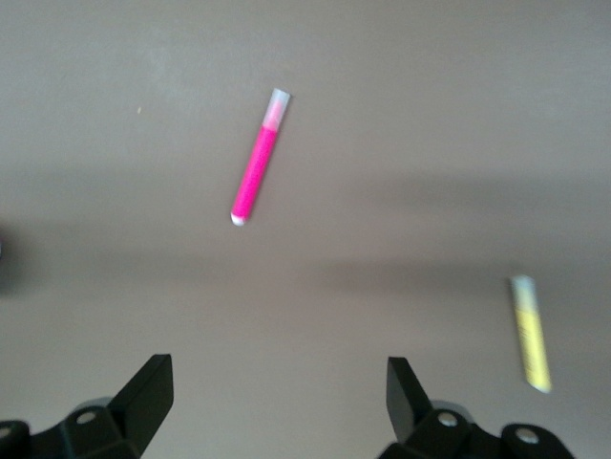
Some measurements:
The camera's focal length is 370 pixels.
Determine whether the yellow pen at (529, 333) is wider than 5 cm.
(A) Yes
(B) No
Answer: (B) No
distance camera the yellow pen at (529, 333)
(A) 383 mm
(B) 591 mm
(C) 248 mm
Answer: (A) 383 mm
